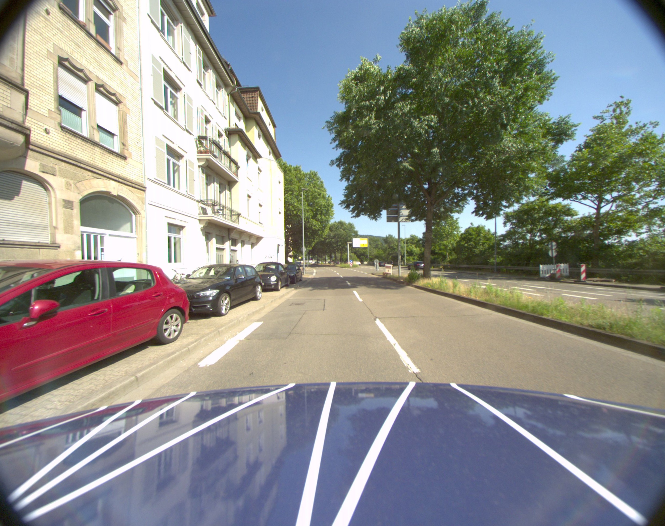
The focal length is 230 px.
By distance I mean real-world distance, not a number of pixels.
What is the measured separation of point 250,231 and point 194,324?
14.4 meters

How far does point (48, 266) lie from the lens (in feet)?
20.8

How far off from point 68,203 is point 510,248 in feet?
119

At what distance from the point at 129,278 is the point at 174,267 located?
30.1 ft

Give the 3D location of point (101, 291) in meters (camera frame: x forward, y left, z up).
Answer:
(3.20, 3.19, -0.35)

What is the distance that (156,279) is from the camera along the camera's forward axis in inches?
169

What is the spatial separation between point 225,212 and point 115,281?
14.4 m

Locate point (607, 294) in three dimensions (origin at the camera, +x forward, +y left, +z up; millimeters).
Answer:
(11285, -13214, -1420)

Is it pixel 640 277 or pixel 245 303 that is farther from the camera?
pixel 640 277

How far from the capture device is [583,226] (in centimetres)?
2042

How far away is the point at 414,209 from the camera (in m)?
17.4

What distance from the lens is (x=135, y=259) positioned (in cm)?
919

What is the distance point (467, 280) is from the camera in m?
19.9

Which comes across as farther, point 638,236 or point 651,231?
point 638,236

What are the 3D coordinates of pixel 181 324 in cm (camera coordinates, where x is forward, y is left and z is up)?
(456, 297, -114)

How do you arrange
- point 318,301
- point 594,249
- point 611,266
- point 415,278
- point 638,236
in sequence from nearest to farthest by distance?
point 318,301 < point 415,278 < point 611,266 < point 594,249 < point 638,236

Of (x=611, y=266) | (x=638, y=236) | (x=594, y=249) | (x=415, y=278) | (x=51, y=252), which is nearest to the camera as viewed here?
(x=51, y=252)

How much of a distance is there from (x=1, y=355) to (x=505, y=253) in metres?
36.1

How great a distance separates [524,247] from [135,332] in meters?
32.9

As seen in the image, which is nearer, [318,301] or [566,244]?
[318,301]

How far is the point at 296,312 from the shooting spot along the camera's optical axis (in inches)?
313

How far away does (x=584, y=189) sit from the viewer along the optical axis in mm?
17489

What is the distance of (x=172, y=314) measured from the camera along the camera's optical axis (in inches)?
168
